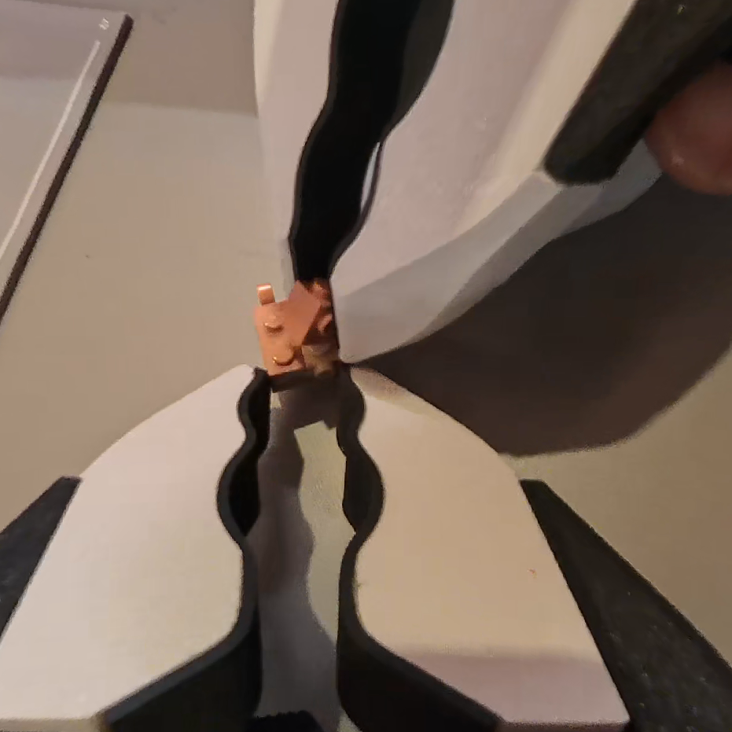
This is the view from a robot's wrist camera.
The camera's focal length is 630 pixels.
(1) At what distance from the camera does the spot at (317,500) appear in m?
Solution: 0.148 m
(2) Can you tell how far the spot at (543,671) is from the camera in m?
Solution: 0.066 m
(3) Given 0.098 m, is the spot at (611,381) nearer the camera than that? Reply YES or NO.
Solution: NO
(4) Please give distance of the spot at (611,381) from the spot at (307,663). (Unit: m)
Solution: 0.094 m
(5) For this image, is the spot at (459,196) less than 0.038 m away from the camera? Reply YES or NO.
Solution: NO
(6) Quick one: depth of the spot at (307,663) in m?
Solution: 0.135 m
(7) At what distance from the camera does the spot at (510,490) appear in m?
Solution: 0.093 m
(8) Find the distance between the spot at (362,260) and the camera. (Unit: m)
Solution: 0.104 m
